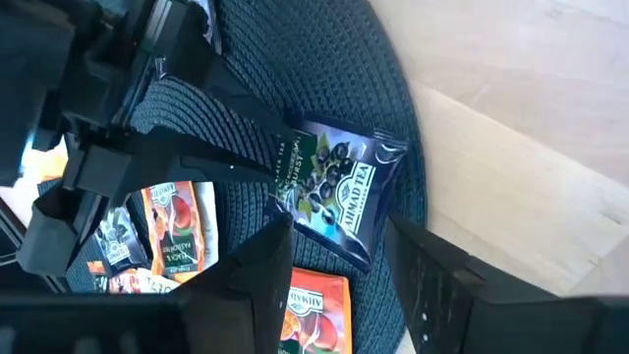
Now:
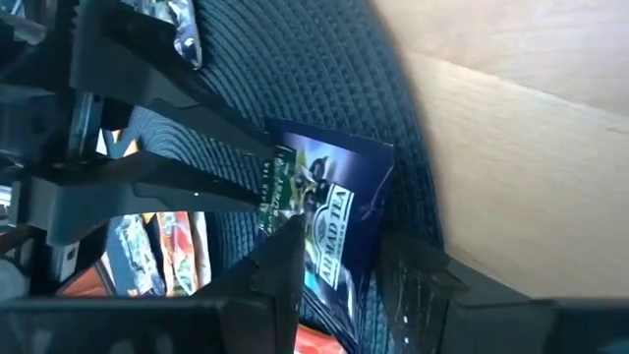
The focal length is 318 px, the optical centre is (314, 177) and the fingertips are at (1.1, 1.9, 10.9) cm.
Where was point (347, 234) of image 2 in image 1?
[369, 196]
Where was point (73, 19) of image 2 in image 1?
[152, 7]
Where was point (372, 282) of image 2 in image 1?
[380, 243]
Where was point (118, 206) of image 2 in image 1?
[166, 174]
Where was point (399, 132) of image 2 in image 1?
[404, 133]
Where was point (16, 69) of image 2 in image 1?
[104, 51]
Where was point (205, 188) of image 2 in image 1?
[238, 162]
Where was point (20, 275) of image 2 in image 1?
[72, 234]
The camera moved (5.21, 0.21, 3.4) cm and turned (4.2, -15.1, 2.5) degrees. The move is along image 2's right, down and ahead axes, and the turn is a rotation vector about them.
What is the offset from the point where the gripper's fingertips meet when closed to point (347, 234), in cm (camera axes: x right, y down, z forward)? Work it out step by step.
Same point in image 1: (369, 196)
Lens distortion: small
Without the rotation = (369, 196) rotated by (-4.2, 15.1, -2.5) degrees = (464, 218)
Disparity in x = 464 - 347 = 117 px
Pixels from centre = 464 - 314 = 150 px
Depth = (focal length · move right - pixels from centre · move ahead) / disparity = (318 · 5.21 - 150 · 3.4) / 117 = (1656.78 - 510) / 117 = 1146.78 / 117 = 9.8 cm
Right of the camera = (x - centre x) · depth / focal length = (347 - 314) · 9.8 / 318 = 1.0 cm
Down from the camera = (y - centre y) · depth / focal length = (234 - 177) · 9.8 / 318 = 1.8 cm
From the fingertips = (right, down, depth) - fingertips = (1.0, 1.8, 9.8) - (1.1, 1.9, 10.9) = (-0.1, -0.1, -1.1) cm
If I closed now, would that point be between the fingertips? yes
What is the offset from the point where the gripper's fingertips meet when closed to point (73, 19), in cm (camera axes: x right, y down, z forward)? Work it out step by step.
Same point in image 1: (152, 7)
Lens distortion: small
Without the rotation = (152, 7) rotated by (-4.2, 15.1, -2.5) degrees = (245, 54)
Disparity in x = 245 - 73 = 172 px
Pixels from centre = 245 - 314 = -69 px
Depth = (focal length · move right - pixels from centre · move ahead) / disparity = (318 · 5.21 - (-69) · 3.4) / 172 = (1656.78 - (-234.6)) / 172 = 1891.38 / 172 = 11.0 cm
Right of the camera ≈ -8.5 cm
Down from the camera ≈ -5.5 cm
From the fingertips = (right, down, depth) - fingertips = (-8.5, -5.5, 11.0) - (1.1, 1.9, 10.9) = (-9.6, -7.4, 0.1) cm
If I closed now, would that point be between the fingertips? no
